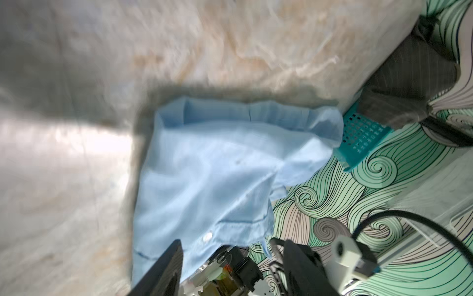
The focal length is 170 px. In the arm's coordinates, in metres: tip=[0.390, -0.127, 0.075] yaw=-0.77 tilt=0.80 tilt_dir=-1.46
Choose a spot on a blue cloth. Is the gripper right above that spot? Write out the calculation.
Blue cloth: pixel (217, 166)
Spot straight below the gripper: (189, 184)
Offset right in the image ≈ 0.022 m
Offset up in the image ≈ 0.003 m
Image right, in the arm's axes = (cos(yaw), sin(yaw)) = (cos(-0.77), sin(-0.77)) = (0.718, -0.696)
Image up, in the arm's axes = (-sin(yaw), cos(yaw)) = (0.696, 0.718)
Move = offset right × image right + offset up × image up = 0.022 × (0.718, -0.696) + 0.003 × (0.696, 0.718) = (0.018, -0.013) m
Goal = tip + move = (0.390, -0.127) + (0.018, -0.013) = (0.408, -0.140) m
Length of the move = √(0.018² + (-0.013)²) = 0.022 m
Lined up (within 0.02 m)? 0.022 ≥ 0.02, so no
